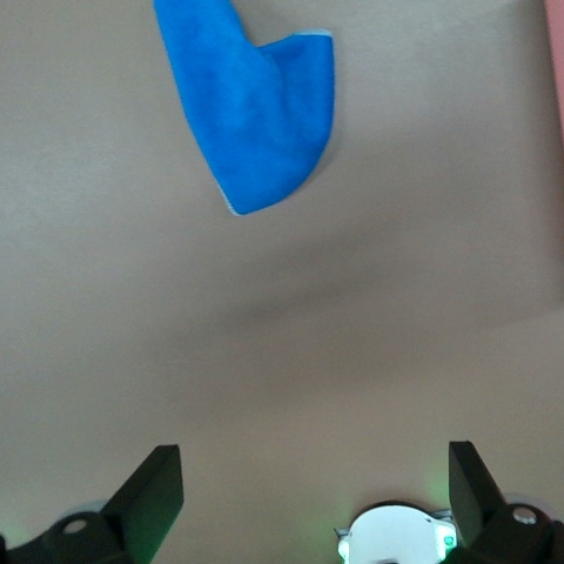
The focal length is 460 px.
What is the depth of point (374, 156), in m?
0.493
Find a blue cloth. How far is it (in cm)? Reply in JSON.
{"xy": [256, 102], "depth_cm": 45.4}
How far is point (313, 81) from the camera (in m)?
0.456
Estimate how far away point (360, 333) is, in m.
0.578
